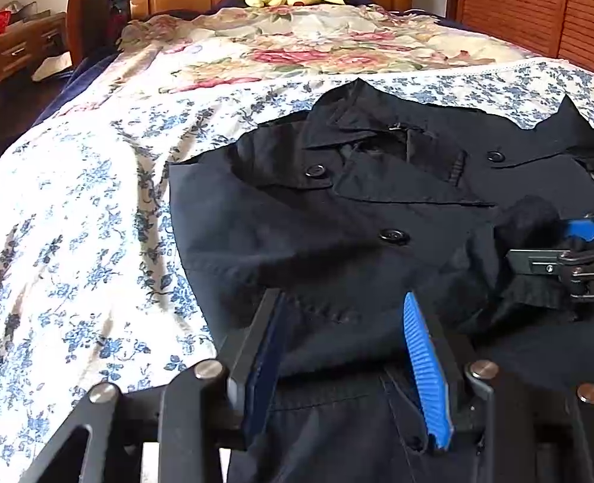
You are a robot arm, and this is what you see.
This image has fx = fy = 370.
d(the flowered bedspread at [56, 257], the surface at [315, 235])	27 cm
the surface at [427, 464] distance from the black double-breasted coat at [353, 215]	24 cm
the flowered bedspread at [56, 257] observed depth	32 cm
the black double-breasted coat at [353, 215] camera depth	35 cm
depth reading for the surface at [59, 373]	22 cm
the surface at [303, 176] distance from viewpoint	40 cm
